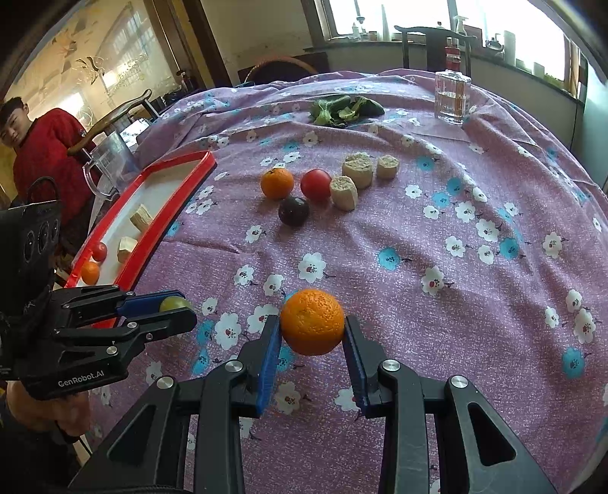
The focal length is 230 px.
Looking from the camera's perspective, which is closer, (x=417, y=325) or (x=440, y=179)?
(x=417, y=325)

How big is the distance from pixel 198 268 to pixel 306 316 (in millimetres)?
154

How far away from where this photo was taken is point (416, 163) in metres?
0.236

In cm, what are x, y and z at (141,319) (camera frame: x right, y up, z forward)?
(-11.0, -3.8, 12.2)

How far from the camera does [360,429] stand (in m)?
0.112

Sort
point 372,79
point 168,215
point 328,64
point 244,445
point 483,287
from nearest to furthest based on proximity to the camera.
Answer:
point 244,445
point 483,287
point 168,215
point 372,79
point 328,64

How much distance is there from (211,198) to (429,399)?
0.307 m

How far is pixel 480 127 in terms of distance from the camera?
234 mm

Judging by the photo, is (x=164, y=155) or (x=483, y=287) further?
(x=164, y=155)

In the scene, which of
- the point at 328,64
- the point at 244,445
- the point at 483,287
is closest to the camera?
the point at 244,445

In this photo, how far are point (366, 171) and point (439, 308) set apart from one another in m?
0.141

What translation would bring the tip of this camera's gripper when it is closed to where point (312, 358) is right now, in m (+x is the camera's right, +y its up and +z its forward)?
(0.001, -0.028, 0.016)

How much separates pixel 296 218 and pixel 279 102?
0.442 meters

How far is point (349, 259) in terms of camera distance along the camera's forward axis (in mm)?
183

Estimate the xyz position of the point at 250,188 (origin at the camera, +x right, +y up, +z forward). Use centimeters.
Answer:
(-7.3, 9.0, 27.2)

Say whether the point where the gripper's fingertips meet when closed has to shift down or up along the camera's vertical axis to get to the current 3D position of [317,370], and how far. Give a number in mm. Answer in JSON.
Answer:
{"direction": "down", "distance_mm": 34}

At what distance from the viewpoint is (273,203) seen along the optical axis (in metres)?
0.245

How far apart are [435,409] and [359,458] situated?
0.077 meters

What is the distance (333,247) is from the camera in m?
0.195

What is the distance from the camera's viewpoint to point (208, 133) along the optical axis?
1.425 ft

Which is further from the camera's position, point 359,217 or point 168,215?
point 168,215

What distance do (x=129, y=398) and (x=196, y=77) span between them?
182.8 centimetres

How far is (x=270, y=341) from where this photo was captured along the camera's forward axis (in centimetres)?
9.7

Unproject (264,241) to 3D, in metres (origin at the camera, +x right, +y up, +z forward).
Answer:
(-0.041, 0.018, 0.211)

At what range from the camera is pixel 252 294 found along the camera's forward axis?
18.3 cm

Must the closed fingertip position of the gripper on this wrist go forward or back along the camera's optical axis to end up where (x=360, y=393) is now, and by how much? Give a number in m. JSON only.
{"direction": "back", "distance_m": 0.057}

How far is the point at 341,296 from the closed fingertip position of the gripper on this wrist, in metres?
0.046
